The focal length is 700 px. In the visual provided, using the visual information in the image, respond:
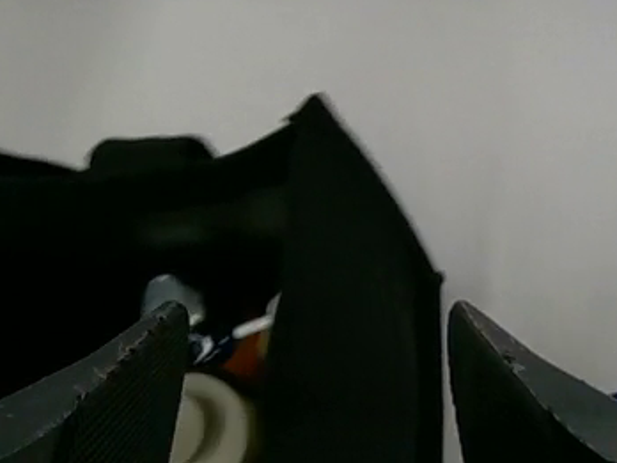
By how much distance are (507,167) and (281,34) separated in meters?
0.255

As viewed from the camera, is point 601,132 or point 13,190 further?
point 601,132

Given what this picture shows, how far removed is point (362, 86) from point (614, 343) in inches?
11.60

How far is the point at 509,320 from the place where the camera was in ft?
1.607

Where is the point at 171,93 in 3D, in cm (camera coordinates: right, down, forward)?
(-12.9, -13.0, 65.6)

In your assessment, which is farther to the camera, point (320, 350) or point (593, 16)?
point (593, 16)

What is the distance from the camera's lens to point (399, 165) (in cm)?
56.3

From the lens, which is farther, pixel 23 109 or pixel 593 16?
pixel 23 109

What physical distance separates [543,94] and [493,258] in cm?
15.1

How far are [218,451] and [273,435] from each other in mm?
144

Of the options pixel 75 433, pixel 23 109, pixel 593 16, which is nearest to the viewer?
pixel 75 433

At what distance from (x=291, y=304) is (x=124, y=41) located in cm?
53.4

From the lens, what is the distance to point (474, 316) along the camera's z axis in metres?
0.132

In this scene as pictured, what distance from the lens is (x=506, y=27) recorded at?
597mm

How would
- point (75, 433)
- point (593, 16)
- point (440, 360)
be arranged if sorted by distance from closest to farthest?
point (75, 433) → point (440, 360) → point (593, 16)

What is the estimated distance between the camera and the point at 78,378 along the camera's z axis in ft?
0.334

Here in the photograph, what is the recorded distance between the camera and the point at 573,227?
19.97 inches

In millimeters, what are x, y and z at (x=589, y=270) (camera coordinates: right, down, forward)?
(202, 28, 491)

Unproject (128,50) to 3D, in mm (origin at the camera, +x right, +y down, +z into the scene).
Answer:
(-179, -180, 693)

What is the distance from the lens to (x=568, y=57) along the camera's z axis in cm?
57.1

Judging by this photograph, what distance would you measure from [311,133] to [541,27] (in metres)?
0.415

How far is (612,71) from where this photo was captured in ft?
1.821

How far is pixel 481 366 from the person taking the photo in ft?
0.381
